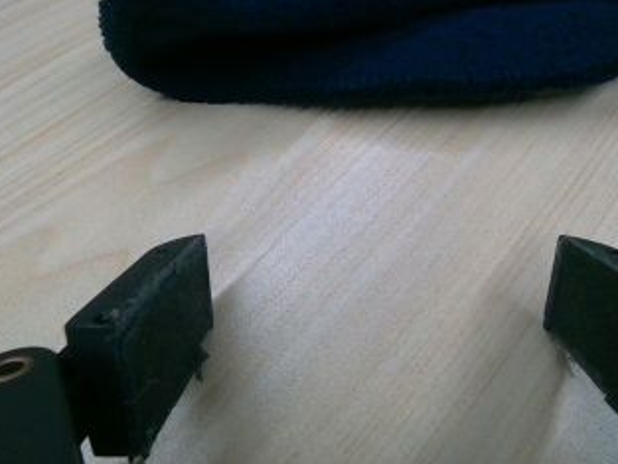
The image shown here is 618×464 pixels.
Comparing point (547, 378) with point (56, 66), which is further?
point (56, 66)

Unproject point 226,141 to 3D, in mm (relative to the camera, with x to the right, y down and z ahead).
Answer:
(-25, -28, 133)

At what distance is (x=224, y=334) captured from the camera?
0.344ft

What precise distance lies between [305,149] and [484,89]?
0.056 meters

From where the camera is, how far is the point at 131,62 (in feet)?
0.430

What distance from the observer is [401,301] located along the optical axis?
0.106 meters

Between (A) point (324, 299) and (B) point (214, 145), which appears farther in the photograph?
(B) point (214, 145)

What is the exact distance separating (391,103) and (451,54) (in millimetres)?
23

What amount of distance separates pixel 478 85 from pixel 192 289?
9.8 centimetres

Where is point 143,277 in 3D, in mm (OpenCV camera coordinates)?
(-27, 8, 74)

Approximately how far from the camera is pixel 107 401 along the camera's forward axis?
0.209 feet

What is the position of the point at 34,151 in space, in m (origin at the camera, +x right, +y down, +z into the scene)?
(-0.082, -0.024, 0.135)

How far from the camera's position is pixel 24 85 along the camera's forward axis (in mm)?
149

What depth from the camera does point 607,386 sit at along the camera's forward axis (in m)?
0.071

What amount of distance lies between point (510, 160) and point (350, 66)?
56 millimetres

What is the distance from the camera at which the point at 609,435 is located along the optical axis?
0.088 meters

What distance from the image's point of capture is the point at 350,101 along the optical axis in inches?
5.40

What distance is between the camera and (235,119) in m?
0.137

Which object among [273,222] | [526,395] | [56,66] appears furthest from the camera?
[56,66]

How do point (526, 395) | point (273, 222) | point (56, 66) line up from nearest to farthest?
point (526, 395) < point (273, 222) < point (56, 66)

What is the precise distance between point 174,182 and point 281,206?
0.032m

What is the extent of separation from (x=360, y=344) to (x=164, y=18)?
10.1 cm

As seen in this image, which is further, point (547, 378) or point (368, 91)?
point (368, 91)
